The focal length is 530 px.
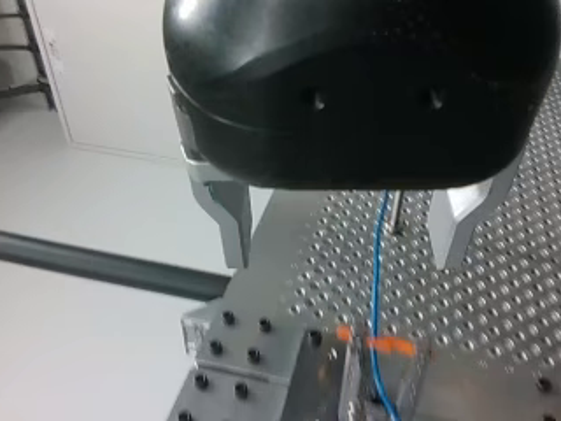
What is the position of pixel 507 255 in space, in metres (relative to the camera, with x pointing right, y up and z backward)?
(0.215, -0.042, -0.497)

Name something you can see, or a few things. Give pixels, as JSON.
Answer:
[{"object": "cable", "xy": [377, 272]}, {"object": "clear block", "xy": [381, 369]}]

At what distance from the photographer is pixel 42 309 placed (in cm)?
135.5

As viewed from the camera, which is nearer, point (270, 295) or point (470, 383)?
point (470, 383)

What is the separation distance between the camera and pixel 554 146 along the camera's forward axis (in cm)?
65.5

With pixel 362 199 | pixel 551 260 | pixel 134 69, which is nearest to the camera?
pixel 551 260

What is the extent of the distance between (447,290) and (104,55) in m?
1.495

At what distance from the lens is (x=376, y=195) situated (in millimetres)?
566

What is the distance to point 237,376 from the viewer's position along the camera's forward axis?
0.388 meters

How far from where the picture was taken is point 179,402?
37.2 cm

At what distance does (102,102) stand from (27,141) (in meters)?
0.393

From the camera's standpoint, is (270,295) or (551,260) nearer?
(270,295)

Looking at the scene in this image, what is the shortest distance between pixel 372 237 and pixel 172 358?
34.33 inches

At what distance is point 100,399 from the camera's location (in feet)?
3.845

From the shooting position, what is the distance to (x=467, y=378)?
1.273 feet

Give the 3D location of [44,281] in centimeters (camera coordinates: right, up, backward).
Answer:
(-62.0, -18.7, -143.0)

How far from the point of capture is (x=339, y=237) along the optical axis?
51.5 centimetres

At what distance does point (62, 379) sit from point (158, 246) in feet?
1.462
